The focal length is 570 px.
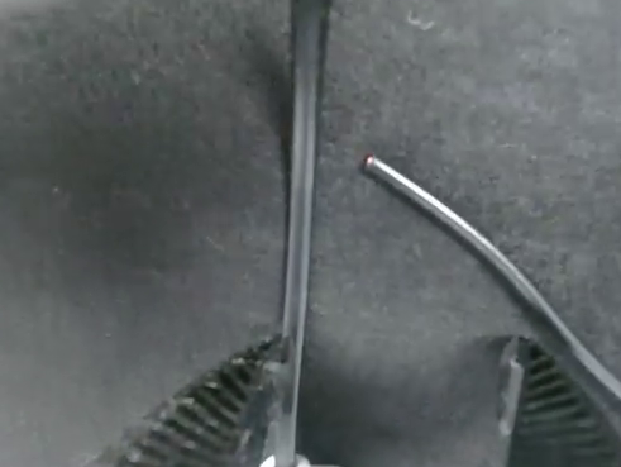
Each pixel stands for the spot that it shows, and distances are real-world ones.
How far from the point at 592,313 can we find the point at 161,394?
0.10m

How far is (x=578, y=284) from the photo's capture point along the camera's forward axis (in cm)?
10.7

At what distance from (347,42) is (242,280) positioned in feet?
0.18

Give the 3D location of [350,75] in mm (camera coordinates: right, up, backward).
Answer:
(7, 25, -92)

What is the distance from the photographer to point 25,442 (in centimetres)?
16.9

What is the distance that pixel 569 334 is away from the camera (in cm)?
11.4

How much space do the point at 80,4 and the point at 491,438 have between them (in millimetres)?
124

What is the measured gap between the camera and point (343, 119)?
0.10 meters

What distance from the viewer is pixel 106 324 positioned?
13.6cm

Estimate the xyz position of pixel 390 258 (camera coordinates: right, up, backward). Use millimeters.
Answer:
(16, -5, -111)

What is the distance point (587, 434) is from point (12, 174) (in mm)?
114

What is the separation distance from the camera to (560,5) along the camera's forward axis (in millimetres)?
81

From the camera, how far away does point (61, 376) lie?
14.9 cm

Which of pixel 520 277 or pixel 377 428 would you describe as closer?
pixel 520 277

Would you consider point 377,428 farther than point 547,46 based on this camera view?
Yes

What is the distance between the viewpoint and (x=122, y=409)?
6.02 inches

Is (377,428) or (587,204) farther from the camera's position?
(377,428)
